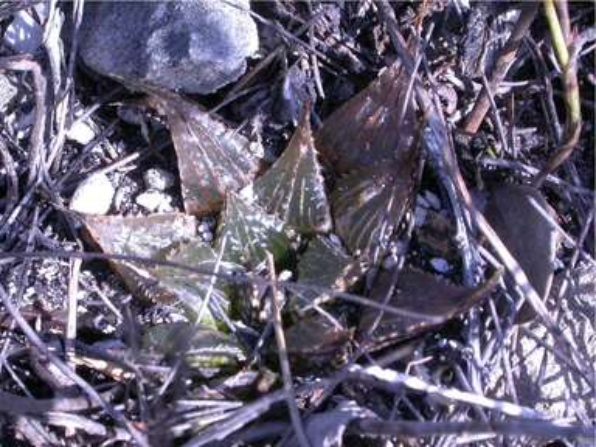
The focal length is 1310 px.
### What is the longest measurement of the dead leaf near column 371, row 163?
0.033 m

### Determine whether the dead leaf near column 371, row 163 is wider than 0.04 m. (Y/N)
N

### how wide the green leaf with white stripe near column 297, row 185 is?
0.012 m

### Depth reading at the white pebble near column 93, row 194?
0.234 m

### Based on this photo, what's the distance between the green leaf with white stripe near column 297, row 185 and the dead leaf near column 371, row 163?
0.014 m

